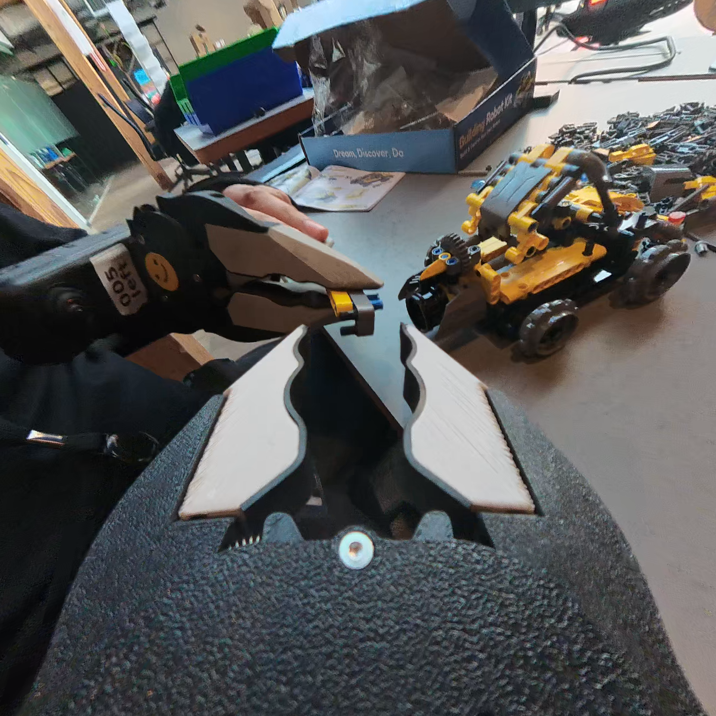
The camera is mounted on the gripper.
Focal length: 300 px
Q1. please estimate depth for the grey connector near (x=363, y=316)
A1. The camera is 14.2 cm from the grey connector near (x=363, y=316).

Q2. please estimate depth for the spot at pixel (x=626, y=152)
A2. The camera is 30.5 cm from the spot at pixel (x=626, y=152).

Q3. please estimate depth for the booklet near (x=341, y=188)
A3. The camera is 48.4 cm from the booklet near (x=341, y=188).

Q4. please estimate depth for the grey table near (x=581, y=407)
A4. The camera is 17.1 cm from the grey table near (x=581, y=407).

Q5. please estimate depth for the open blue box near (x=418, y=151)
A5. The camera is 41.8 cm from the open blue box near (x=418, y=151).

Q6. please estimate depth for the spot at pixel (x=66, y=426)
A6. The camera is 19.4 cm from the spot at pixel (x=66, y=426).

